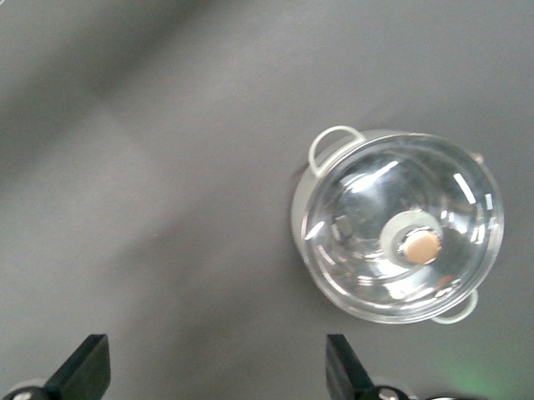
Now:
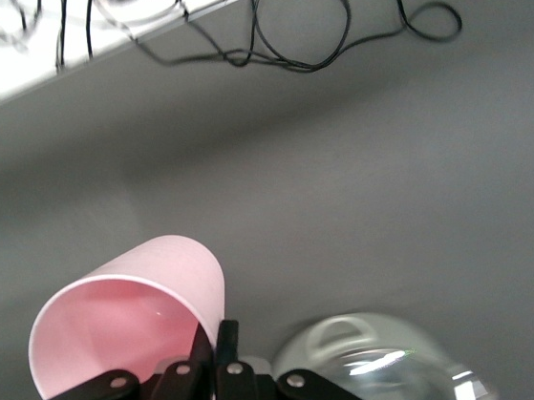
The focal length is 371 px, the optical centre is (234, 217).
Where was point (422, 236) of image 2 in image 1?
[387, 45]
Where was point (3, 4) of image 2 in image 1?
out of view
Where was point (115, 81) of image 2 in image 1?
[48, 0]
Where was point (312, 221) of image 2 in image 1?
[281, 68]
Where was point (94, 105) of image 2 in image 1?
[38, 32]
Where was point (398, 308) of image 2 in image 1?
[385, 121]
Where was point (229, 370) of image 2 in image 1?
on the gripper
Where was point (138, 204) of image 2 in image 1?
[118, 113]
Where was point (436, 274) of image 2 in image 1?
[409, 77]
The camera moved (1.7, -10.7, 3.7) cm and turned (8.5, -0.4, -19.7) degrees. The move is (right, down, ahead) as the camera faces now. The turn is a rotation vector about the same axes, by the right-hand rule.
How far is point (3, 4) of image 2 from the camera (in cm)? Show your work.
In image 1: out of view, so can't triangulate
Depth by eye ≈ 55.3 cm
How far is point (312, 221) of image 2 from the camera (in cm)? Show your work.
In image 1: (281, 68)
Lens distortion: small
Corrected for the turn = (281, 68) rotated by (-8.5, 0.4, 19.7) degrees = (318, 151)
Disparity in y = 151 - 221 = -70 px
Pixels from centre = 151 - 217 = -66 px
Depth = (focal length × move down - pixels from centre × move ahead) / disparity = (371 × (-10.7) - (-66) × 3.7) / (-70) = (-3969.7 - (-244.2)) / (-70) = -3725.5 / (-70) = 53.2 cm
